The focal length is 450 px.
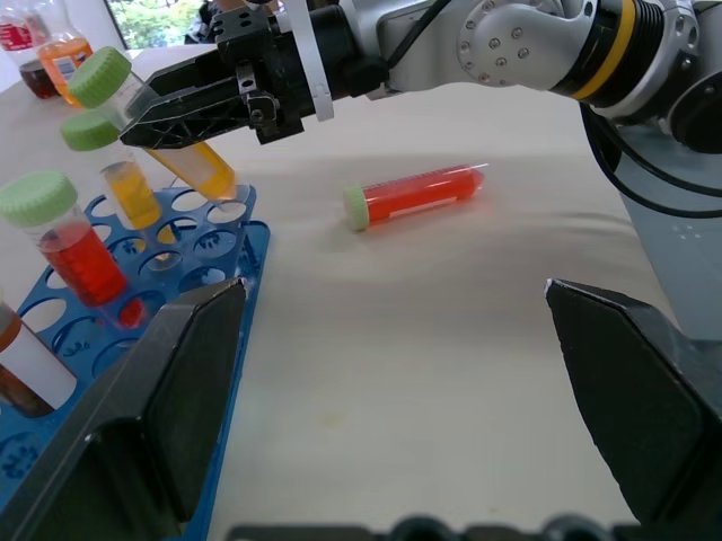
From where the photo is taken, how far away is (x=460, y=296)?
11.70 inches

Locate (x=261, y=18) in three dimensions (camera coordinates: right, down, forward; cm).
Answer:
(-5.1, -13.1, 22.5)

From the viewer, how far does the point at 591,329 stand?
86 millimetres

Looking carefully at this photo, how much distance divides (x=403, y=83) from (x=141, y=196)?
0.608 feet

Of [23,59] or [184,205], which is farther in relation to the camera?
[23,59]

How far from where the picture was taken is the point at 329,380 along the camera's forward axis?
0.266 meters

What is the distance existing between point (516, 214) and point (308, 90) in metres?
0.194

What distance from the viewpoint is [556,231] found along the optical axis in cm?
33.1

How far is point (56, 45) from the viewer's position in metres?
0.577

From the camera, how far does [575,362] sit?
92 millimetres

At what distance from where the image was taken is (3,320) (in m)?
0.183

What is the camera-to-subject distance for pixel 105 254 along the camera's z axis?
0.251 meters

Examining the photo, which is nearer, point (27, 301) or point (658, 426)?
point (658, 426)

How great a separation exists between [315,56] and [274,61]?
0.021m

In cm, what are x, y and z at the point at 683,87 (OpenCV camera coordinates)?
(17.9, -10.3, 24.3)

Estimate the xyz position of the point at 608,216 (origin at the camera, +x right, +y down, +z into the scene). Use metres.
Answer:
(0.189, -0.043, 0.335)

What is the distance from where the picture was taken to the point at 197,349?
0.074 metres

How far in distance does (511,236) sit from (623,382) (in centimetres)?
27.2

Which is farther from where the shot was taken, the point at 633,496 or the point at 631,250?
the point at 631,250

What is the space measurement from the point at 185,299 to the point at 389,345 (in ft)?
0.676

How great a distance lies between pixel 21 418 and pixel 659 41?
378mm

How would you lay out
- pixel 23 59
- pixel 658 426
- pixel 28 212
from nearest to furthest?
pixel 658 426
pixel 28 212
pixel 23 59

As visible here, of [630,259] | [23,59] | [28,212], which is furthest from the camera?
[23,59]
